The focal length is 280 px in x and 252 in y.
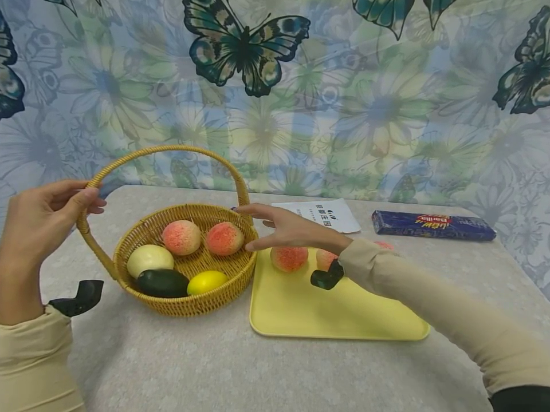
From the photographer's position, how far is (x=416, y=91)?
0.558 m

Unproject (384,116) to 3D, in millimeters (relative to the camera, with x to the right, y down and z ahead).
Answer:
(239, -218, 591)

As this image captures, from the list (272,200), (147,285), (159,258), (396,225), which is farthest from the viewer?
(272,200)

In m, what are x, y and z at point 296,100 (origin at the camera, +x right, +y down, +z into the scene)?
(0.047, -0.258, 0.601)

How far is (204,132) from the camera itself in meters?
0.657

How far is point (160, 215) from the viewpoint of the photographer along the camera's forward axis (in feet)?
1.886

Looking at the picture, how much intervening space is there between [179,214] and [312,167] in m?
0.341

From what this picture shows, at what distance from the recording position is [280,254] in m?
0.516

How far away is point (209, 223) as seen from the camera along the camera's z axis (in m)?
0.606

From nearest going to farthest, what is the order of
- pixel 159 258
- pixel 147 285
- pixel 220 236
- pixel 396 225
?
pixel 147 285 < pixel 159 258 < pixel 220 236 < pixel 396 225

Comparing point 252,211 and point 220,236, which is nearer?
point 252,211

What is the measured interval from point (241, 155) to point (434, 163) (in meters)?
0.482

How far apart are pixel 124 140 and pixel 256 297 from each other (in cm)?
55.8

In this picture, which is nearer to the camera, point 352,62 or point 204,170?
point 352,62

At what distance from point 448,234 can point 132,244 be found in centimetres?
68.2

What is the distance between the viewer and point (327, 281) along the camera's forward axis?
393mm

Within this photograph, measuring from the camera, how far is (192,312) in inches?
17.82

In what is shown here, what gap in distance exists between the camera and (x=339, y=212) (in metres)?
0.702

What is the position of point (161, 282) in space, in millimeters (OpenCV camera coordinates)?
(-176, 133, 435)

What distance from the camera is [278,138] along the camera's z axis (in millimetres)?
666

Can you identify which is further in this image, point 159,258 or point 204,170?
point 204,170

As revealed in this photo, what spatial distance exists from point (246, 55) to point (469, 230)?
0.642m

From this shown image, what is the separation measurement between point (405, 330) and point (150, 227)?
0.514m
